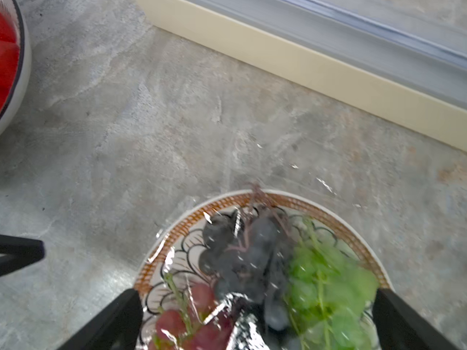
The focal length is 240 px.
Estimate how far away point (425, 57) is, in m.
0.17
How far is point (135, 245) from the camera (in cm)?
22.3
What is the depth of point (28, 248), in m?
0.15
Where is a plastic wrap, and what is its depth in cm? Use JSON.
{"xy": [261, 276], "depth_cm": 16.8}
